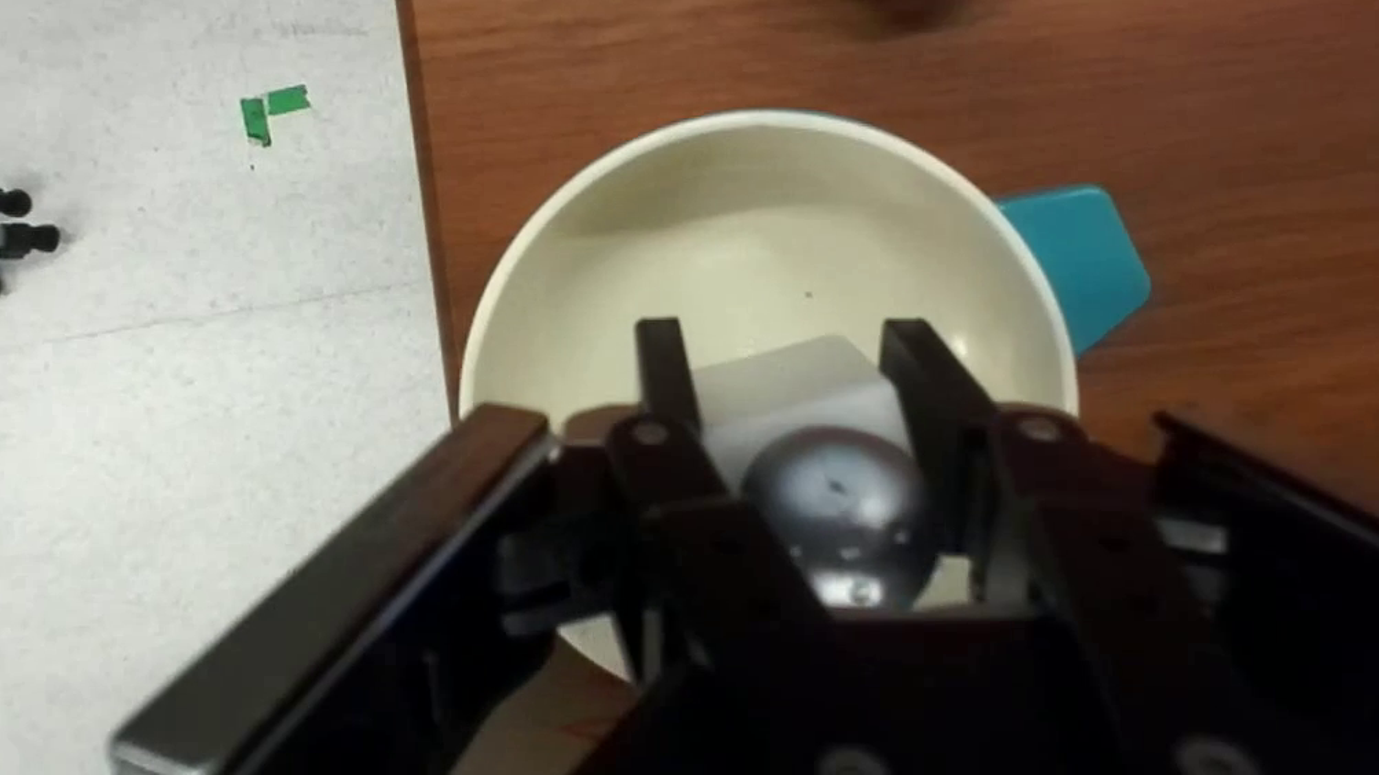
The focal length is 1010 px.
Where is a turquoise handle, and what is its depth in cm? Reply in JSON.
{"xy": [1078, 261], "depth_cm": 19.8}
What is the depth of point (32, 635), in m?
1.084
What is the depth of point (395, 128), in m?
0.988
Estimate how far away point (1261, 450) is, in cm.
12.0
